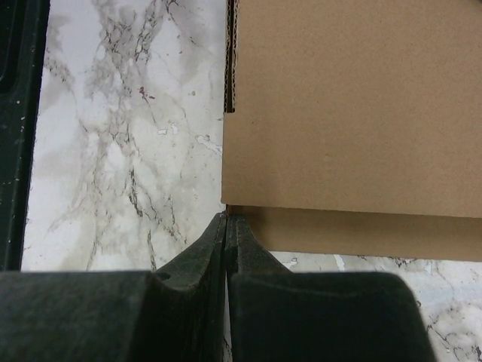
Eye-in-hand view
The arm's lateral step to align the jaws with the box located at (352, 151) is 2.1 in to the right.
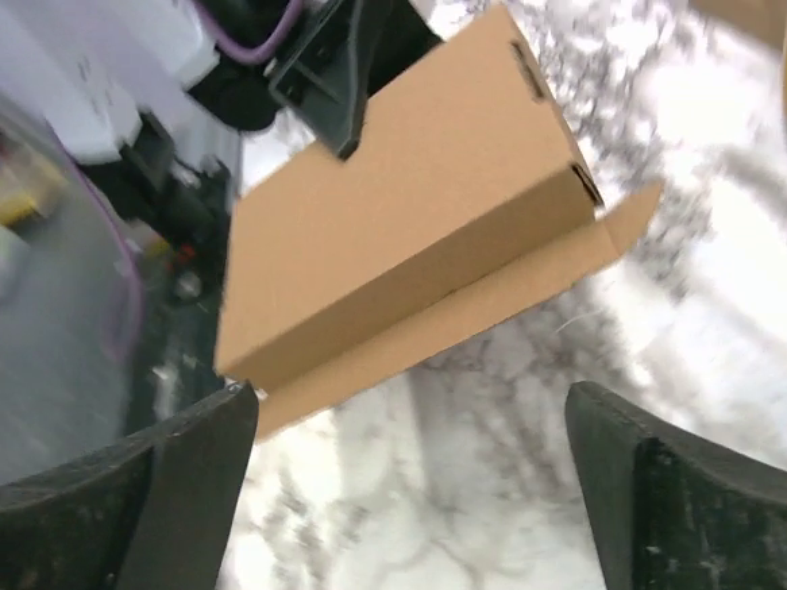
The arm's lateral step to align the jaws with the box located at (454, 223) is 0.6 in to the right.
